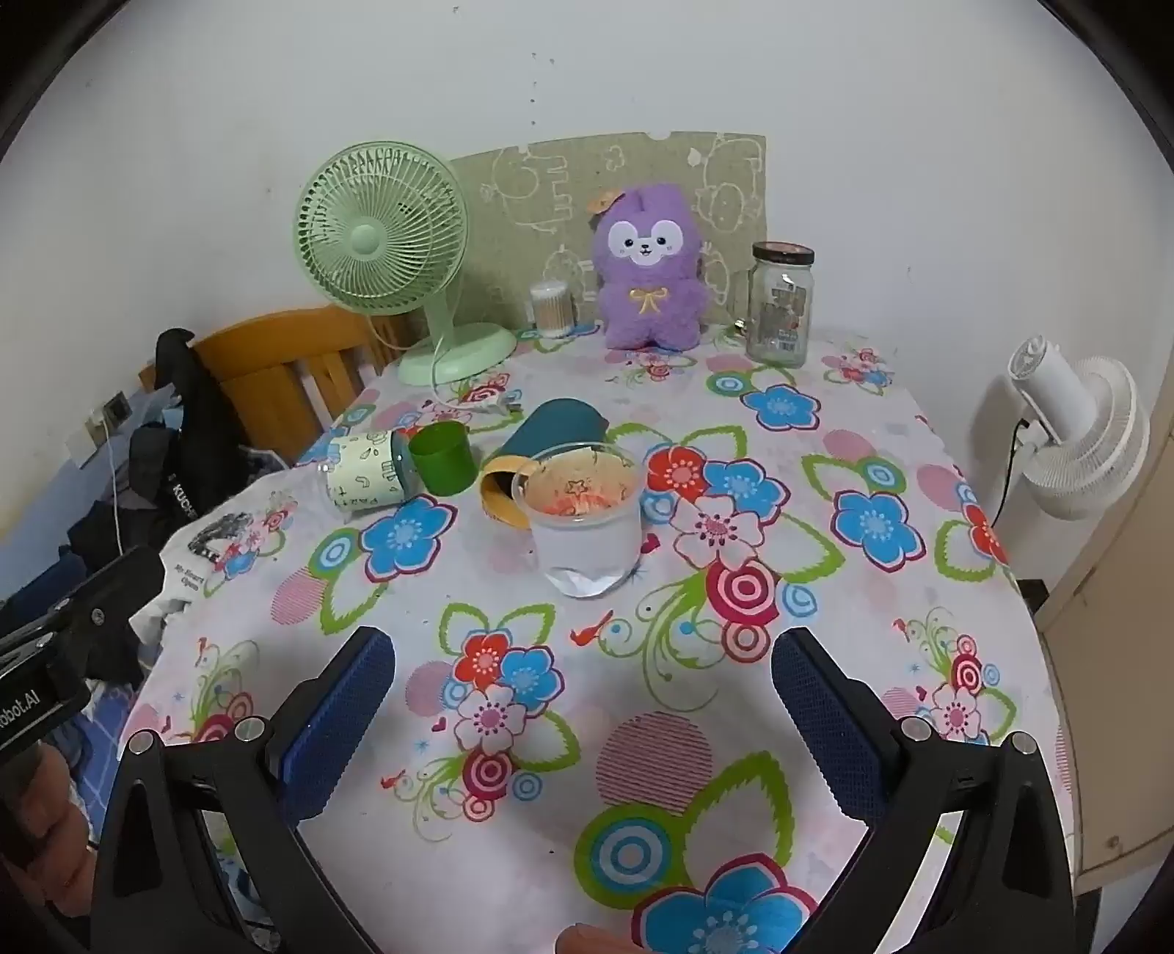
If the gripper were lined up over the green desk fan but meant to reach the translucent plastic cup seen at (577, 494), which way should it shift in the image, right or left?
Right.
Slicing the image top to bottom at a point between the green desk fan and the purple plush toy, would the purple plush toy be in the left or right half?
Right.
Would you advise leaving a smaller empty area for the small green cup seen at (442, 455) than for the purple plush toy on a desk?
Yes.
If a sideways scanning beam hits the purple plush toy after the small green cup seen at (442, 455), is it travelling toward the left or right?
Right.
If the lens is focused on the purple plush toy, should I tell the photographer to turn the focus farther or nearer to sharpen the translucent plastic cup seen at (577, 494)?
Nearer.
